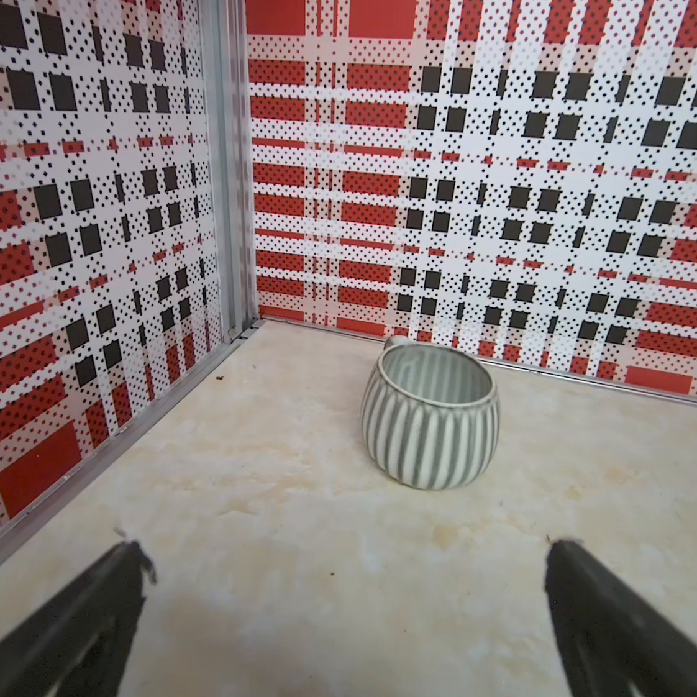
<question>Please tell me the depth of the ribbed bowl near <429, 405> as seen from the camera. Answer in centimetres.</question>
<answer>Roughly 27 centimetres.</answer>
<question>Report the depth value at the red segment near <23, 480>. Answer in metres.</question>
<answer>Roughly 0.33 metres.</answer>
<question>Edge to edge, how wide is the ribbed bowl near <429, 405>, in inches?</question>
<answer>Roughly 4 inches.</answer>
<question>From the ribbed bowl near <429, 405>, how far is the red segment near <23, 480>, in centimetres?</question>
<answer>Roughly 32 centimetres.</answer>
